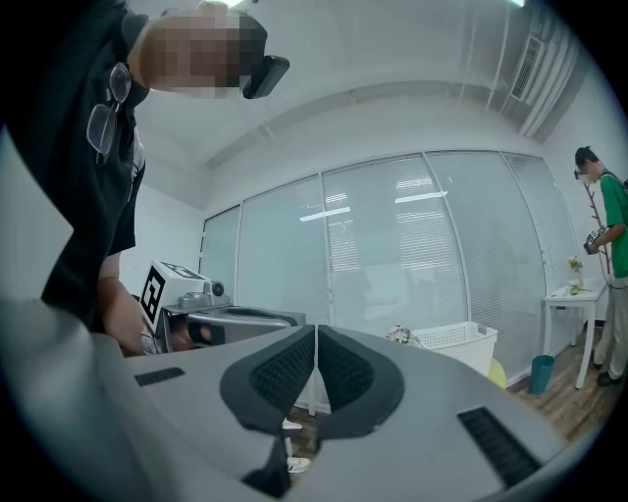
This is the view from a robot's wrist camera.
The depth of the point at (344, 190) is 4.5 feet.
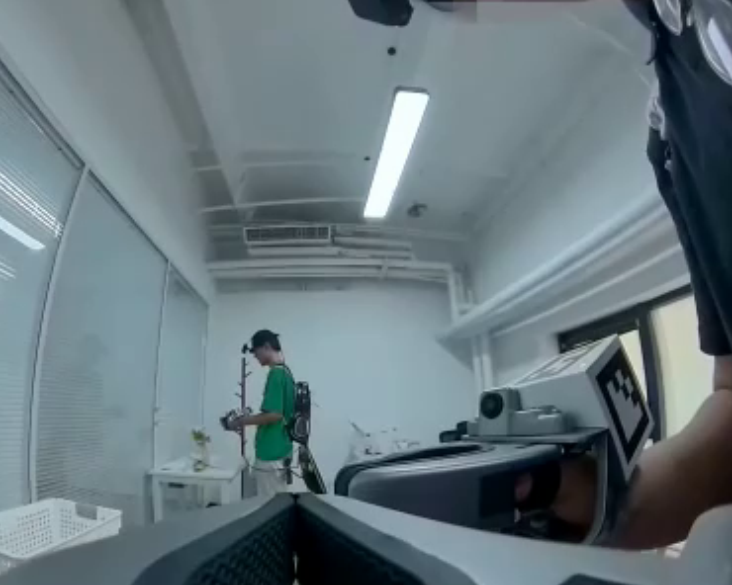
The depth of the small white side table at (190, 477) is 4.8 feet.
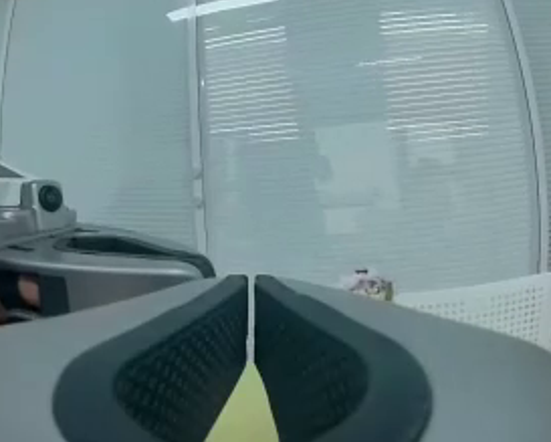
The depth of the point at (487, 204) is 2.9 feet.
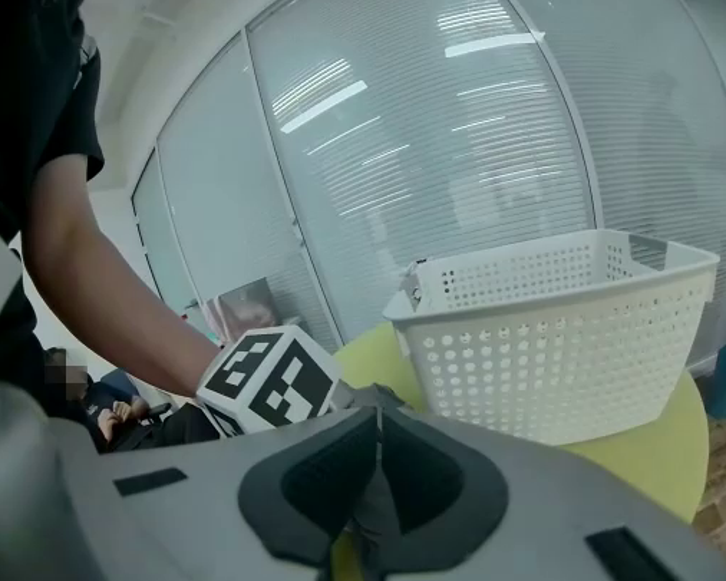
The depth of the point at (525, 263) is 1.1 feet.
